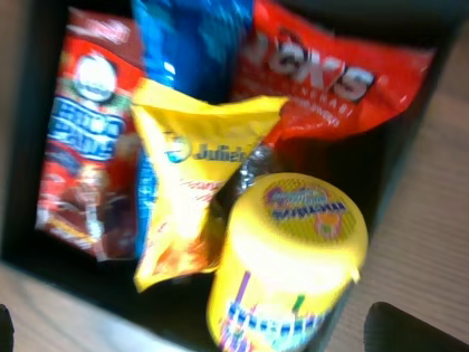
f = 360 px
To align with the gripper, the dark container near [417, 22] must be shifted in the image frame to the left.
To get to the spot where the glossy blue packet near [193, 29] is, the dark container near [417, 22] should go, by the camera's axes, 125 millimetres to the left, 15 millimetres down and 23 millimetres back.
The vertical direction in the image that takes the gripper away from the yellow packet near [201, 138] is down.
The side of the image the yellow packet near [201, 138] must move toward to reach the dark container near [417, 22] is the right.
